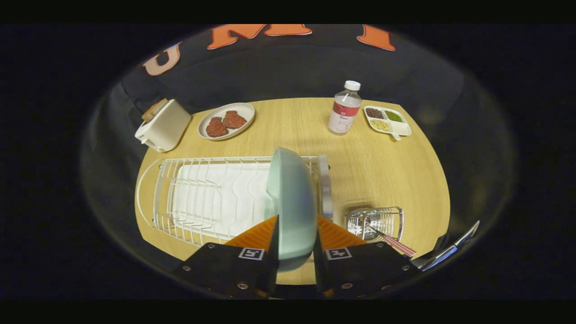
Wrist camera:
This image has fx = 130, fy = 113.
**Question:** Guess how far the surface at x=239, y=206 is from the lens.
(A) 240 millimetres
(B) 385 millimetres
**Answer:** (A)

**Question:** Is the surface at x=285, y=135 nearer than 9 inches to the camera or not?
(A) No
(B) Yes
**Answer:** (A)

